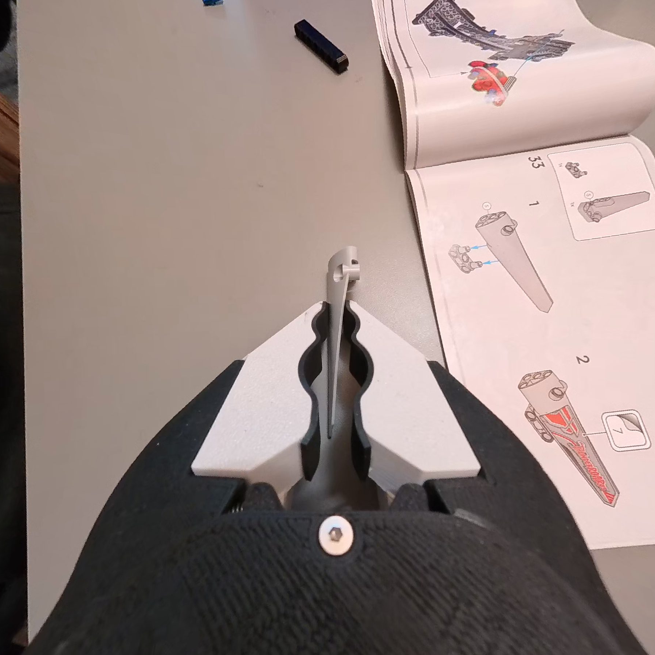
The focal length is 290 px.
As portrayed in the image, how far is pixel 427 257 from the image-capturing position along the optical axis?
0.156 m

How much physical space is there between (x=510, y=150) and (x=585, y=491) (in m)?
0.177

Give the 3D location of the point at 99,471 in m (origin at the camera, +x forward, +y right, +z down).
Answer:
(0.146, -0.111, 0.071)

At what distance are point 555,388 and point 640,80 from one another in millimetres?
162

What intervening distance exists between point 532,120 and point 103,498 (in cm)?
29.0

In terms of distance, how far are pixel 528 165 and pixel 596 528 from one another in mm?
178

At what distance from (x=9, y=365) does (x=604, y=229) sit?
0.353 m

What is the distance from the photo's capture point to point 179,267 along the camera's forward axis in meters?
0.174

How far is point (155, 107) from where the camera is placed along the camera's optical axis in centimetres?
21.4

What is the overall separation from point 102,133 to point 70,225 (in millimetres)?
74

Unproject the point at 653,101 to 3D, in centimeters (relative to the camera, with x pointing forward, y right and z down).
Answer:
(14.8, 16.9, -11.6)

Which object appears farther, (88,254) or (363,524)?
(88,254)

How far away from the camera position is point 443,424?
0.072 m

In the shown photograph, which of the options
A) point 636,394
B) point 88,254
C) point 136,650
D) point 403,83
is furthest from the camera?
point 88,254

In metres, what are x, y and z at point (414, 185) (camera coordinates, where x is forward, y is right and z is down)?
(0.165, 0.050, -0.080)

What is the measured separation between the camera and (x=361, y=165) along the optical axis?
0.180 metres

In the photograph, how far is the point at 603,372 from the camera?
0.427ft

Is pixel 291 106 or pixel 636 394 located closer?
pixel 636 394

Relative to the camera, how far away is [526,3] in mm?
201

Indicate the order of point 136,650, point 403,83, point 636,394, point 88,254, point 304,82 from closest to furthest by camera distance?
1. point 136,650
2. point 636,394
3. point 403,83
4. point 88,254
5. point 304,82

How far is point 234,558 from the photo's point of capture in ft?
0.154

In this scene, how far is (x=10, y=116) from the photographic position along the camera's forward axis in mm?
656
